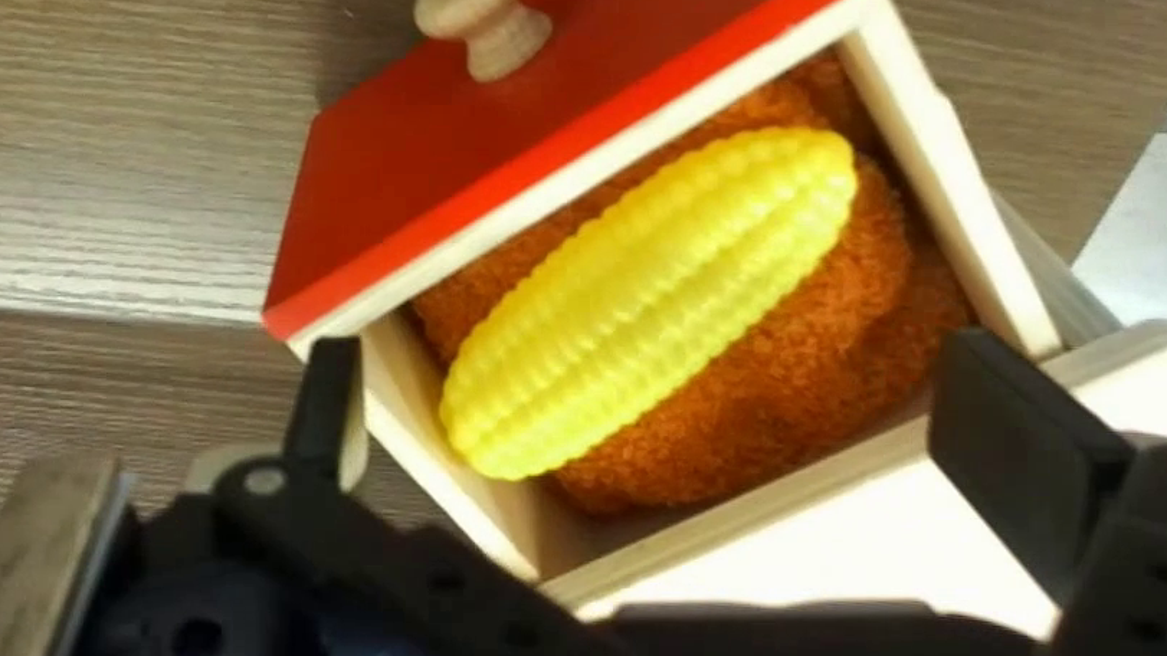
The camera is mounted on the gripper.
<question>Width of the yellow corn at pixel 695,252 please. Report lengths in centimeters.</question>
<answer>Around 3.3 centimeters.</answer>
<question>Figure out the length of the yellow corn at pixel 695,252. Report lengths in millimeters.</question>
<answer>Around 93 millimeters.</answer>
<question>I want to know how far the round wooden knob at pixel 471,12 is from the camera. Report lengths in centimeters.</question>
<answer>Around 20.2 centimeters.</answer>
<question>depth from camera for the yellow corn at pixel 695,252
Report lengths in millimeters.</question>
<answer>Around 186 millimeters.</answer>
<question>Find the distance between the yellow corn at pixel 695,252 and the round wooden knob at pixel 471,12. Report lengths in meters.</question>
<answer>Around 0.063 meters.</answer>
